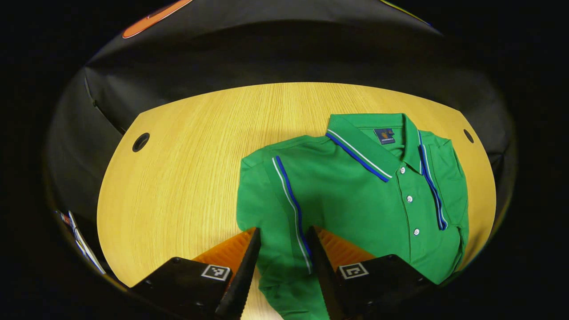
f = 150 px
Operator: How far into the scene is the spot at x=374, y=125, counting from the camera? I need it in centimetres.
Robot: 17.6
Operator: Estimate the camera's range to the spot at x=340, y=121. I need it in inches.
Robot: 7.0
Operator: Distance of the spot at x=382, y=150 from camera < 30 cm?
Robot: Yes
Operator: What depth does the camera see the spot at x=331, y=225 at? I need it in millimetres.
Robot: 127
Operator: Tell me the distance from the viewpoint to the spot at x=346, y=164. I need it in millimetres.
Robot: 152
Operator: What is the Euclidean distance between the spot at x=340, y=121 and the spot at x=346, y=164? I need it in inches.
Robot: 2.8
